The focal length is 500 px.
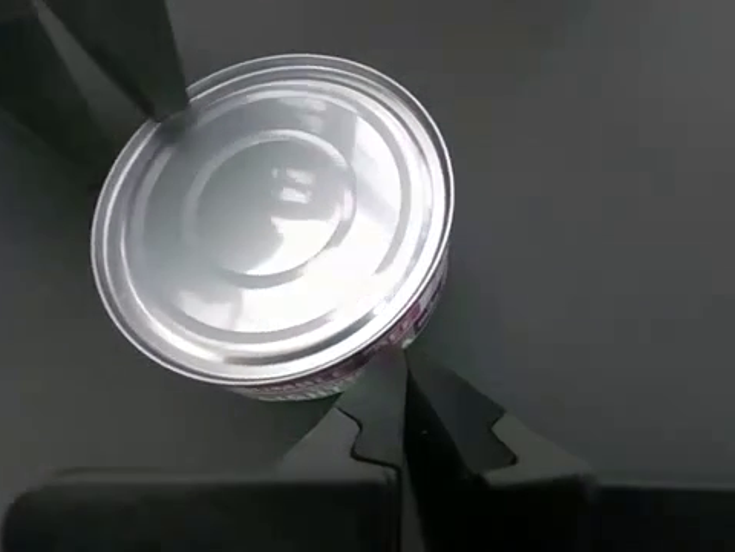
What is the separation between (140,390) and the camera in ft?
0.457

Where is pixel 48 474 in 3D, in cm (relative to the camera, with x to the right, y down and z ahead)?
(-8.8, 5.5, 13.4)

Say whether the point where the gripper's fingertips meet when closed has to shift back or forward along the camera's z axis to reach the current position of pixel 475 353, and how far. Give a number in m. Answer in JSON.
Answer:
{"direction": "forward", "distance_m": 0.022}

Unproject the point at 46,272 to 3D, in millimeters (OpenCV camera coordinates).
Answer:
(-105, -1, 159)

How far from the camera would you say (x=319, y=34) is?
18.3 centimetres

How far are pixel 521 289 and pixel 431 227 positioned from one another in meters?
0.043

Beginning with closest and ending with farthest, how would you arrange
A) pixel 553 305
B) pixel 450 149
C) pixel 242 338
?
pixel 242 338 < pixel 553 305 < pixel 450 149

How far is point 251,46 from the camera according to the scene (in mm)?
185

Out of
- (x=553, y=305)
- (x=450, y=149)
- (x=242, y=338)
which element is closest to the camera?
(x=242, y=338)

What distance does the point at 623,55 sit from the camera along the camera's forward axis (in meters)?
0.161

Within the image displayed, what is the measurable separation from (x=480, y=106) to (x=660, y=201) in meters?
0.061

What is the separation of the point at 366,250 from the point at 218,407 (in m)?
0.063

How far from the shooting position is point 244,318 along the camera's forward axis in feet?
0.351

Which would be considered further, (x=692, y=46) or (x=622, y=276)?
(x=692, y=46)

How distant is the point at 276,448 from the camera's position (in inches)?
5.05

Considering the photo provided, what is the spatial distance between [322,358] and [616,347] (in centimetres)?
7.7

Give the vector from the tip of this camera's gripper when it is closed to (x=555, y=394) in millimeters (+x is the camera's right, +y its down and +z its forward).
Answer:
(38, 10, 15)

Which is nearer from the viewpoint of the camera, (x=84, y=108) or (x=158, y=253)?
(x=158, y=253)

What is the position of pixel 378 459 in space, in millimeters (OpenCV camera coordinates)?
(1, 22, 60)

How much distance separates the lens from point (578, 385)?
12.4 cm

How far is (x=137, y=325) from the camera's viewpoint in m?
0.107

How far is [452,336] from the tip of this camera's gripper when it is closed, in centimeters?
2.8

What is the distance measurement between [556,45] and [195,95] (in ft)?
0.390

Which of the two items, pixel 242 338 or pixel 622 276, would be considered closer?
pixel 242 338

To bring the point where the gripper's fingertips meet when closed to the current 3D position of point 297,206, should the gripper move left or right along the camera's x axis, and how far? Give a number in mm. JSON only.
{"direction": "left", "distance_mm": 25}

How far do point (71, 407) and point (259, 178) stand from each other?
8.8 centimetres

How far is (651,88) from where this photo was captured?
6.10 inches
